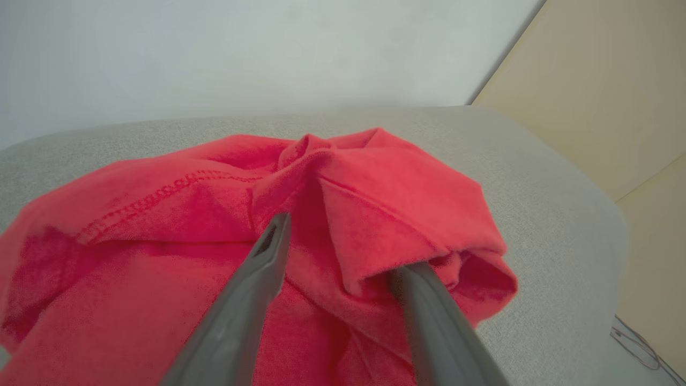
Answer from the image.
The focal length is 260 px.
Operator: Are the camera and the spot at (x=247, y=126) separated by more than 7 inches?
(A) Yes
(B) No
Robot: A
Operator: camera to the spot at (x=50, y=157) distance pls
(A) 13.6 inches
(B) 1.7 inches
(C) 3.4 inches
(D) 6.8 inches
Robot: D
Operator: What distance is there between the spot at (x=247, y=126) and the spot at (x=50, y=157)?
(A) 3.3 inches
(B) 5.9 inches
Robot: B
